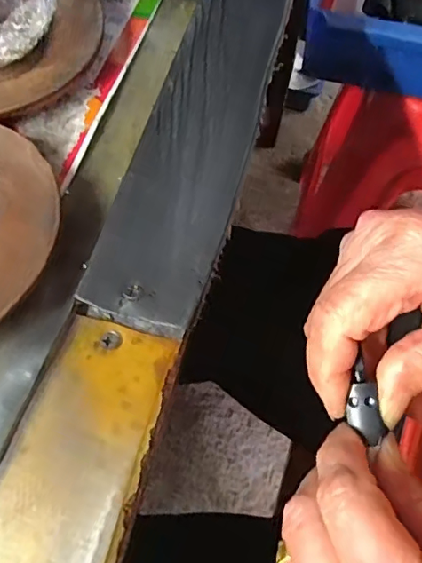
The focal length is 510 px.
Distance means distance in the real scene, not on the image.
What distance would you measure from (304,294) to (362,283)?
10.78 inches

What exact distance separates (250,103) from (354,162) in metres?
0.371

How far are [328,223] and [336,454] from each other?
1.583 ft

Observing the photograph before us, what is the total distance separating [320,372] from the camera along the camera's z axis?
0.194 m

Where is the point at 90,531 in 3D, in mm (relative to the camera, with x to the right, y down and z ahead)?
(-41, 84, 175)

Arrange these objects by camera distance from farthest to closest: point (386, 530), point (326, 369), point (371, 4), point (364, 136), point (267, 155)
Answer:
point (267, 155), point (364, 136), point (371, 4), point (326, 369), point (386, 530)

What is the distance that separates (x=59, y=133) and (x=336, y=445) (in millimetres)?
188

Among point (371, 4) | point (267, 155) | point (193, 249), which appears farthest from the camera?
point (267, 155)

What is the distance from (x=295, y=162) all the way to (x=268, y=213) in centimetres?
16.1

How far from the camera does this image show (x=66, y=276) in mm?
215

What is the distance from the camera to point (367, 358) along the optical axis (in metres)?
0.205

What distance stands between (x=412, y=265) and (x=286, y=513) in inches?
3.81

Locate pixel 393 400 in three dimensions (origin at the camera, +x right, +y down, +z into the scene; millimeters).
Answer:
(67, 43, 195)

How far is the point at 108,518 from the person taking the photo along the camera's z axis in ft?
0.579

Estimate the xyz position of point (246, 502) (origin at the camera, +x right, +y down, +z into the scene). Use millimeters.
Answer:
(51, 327, 781)

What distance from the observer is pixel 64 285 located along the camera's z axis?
8.38 inches

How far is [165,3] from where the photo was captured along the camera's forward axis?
11.30 inches

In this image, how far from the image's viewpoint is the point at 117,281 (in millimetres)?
207

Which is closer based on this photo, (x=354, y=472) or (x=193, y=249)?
(x=354, y=472)

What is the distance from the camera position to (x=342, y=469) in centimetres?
17.2

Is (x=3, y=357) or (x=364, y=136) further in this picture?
(x=364, y=136)

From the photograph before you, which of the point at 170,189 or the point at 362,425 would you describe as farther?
the point at 170,189

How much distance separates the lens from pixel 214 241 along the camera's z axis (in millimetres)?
217
